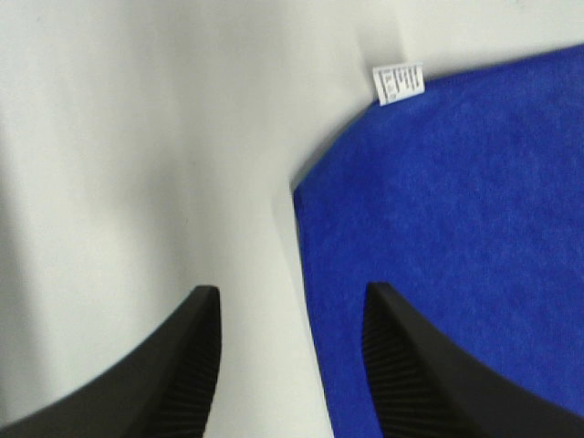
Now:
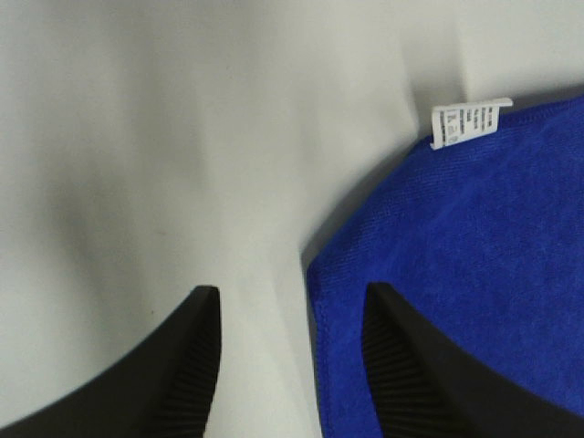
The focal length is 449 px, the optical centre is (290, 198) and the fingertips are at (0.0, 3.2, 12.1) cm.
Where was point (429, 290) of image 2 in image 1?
[387, 217]
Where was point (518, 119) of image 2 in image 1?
[442, 83]
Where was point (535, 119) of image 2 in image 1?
[454, 83]
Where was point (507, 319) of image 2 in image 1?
[453, 245]
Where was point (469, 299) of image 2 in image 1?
[420, 226]
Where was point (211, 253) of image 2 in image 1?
[227, 177]
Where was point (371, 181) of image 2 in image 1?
[339, 130]
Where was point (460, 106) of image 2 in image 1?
[391, 67]
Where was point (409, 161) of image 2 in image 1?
[365, 116]
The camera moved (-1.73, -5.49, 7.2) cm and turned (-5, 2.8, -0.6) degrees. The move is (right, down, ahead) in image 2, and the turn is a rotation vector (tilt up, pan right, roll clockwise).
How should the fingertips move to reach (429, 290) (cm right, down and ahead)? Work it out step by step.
Same point in image 1: (387, 217)
Lens distortion: small
With the camera's turn undone = (387, 217) rotated by (5, -2.8, 0.6) degrees = (364, 179)
Parallax in y = 179 - 290 = -111 px
Pixels from centre = 179 - 198 = -19 px
Depth = (focal length * move down - pixels from centre * move ahead) / parallax = (449 * (-5.49) - (-19) * 7.2) / (-111) = (-2465.01 - (-136.8)) / (-111) = -2328.21 / (-111) = 21.0 cm
Right of the camera = (x - centre x) * depth / focal length = (429 - 290) * 21.0 / 449 = 6.5 cm
Down from the camera = (y - centre y) * depth / focal length = (290 - 198) * 21.0 / 449 = 4.3 cm
Offset = (right, down, depth) - fingertips = (6.5, 4.3, 21.0) - (0.0, 3.2, 12.1) = (6.5, 1.1, 8.9) cm
Is that point where the fingertips would close? no
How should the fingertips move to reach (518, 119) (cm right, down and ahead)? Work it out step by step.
Same point in image 1: (442, 83)
Lens distortion: small
With the camera's turn undone = (442, 83) rotated by (5, -2.8, 0.6) degrees = (423, 44)
Parallax in x = 423 - 518 = -95 px
Pixels from centre = 423 - 290 = 133 px
Depth = (focal length * move right - pixels from centre * move ahead) / parallax = (449 * (-1.73) - 133 * 7.2) / (-95) = (-776.77 - 957.6) / (-95) = -1734.37 / (-95) = 18.3 cm
Right of the camera = (x - centre x) * depth / focal length = (518 - 290) * 18.3 / 449 = 9.3 cm
Down from the camera = (y - centre y) * depth / focal length = (119 - 198) * 18.3 / 449 = -3.2 cm
Offset = (right, down, depth) - fingertips = (9.3, -3.2, 18.3) - (0.0, 3.2, 12.1) = (9.3, -6.4, 6.2) cm
Is that point where the fingertips would close? no
